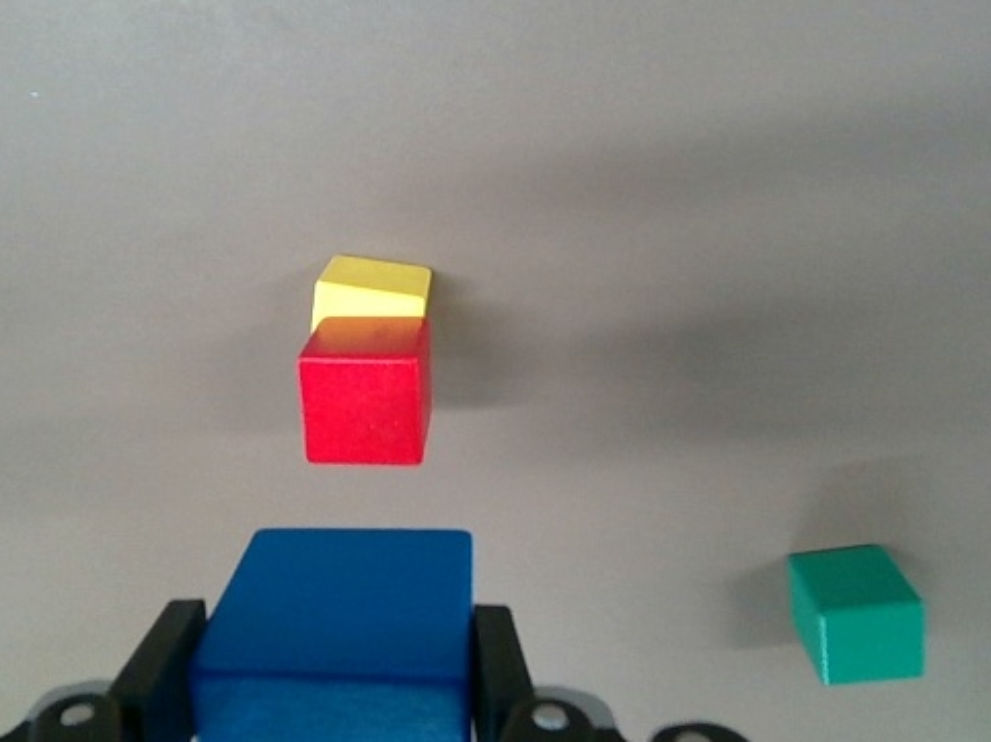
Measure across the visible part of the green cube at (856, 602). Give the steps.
Real span ≈ 6.8 cm
Opposite edges: (852, 548), (863, 683)
Span in the image = √((863 - 852)² + (683 - 548)²) = 135 px
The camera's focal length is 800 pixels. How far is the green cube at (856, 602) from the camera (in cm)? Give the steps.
Distance from the camera = focal length · real span / span in the image = 800 · 6.8 / 135 = 40.3 cm
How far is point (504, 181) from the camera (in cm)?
37.5
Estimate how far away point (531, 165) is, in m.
0.371
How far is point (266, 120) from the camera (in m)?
0.375
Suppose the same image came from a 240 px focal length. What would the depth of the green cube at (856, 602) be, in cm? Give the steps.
Distance from the camera = focal length · real span / span in the image = 240 · 6.8 / 135 = 12.1 cm
